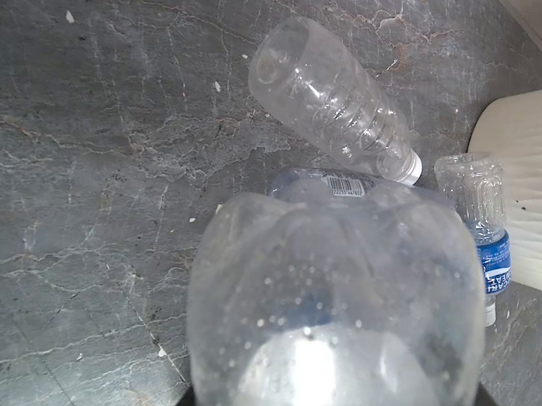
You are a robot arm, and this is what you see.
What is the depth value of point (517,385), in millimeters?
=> Roughly 459 millimeters from the viewpoint.
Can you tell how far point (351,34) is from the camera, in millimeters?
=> Its depth is about 252 millimeters.
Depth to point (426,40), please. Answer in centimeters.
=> I'd estimate 30 centimeters.
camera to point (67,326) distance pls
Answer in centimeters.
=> Its depth is about 19 centimeters.
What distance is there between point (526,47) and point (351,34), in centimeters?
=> They're about 36 centimeters apart.
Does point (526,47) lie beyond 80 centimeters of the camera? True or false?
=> false
